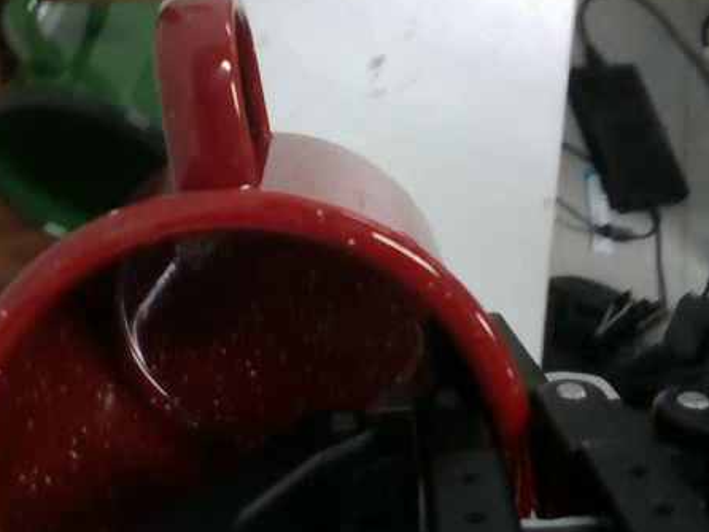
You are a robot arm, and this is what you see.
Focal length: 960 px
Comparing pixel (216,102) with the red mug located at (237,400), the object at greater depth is the red mug located at (237,400).
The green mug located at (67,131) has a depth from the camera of 31.6 cm.
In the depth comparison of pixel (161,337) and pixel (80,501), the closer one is pixel (80,501).
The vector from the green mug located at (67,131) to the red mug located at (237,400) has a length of 14.3 cm.
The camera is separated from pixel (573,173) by 121.5 cm.
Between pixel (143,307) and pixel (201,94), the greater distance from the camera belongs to pixel (143,307).
